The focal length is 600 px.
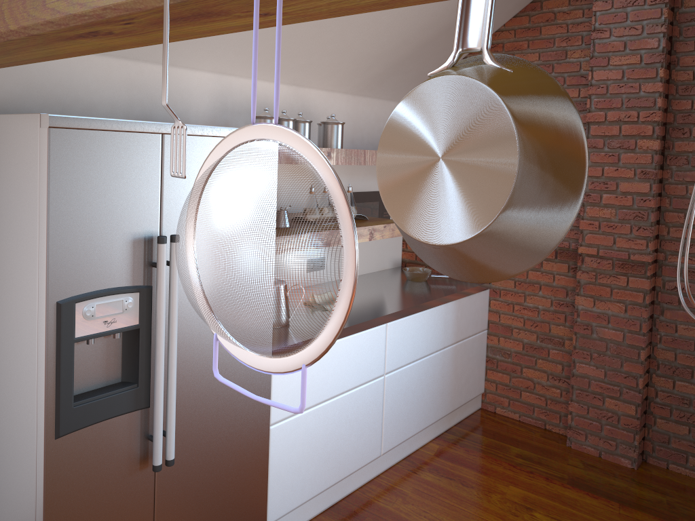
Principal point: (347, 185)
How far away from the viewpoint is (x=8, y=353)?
1906 mm

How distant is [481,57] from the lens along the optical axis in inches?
19.7

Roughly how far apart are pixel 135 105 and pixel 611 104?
253cm

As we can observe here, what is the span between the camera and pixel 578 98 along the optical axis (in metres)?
3.61

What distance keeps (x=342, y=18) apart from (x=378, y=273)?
183 cm

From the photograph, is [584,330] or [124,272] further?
[584,330]

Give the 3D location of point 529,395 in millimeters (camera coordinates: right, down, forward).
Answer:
(1165, 1351, 3832)

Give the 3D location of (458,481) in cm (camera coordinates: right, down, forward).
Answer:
(58, 155, 312)

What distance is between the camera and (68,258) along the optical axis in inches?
69.8

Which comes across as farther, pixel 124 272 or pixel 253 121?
pixel 124 272

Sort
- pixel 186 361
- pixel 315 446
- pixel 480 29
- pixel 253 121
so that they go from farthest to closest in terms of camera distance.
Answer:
pixel 315 446, pixel 186 361, pixel 253 121, pixel 480 29

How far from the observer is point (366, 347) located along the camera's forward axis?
9.72 feet

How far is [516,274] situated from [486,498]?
296 cm

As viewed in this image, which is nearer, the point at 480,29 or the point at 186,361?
the point at 480,29

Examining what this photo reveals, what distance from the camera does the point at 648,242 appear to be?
3.26m

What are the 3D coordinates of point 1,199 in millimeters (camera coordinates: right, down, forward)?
(-1115, 46, 1922)

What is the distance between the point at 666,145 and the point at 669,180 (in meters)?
0.19

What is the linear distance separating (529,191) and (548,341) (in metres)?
3.65

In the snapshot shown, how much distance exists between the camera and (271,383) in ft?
8.06

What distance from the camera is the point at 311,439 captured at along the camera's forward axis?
269 cm

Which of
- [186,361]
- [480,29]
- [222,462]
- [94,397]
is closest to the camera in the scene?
[480,29]

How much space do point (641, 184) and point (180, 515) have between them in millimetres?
2744

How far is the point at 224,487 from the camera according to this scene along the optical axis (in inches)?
90.4
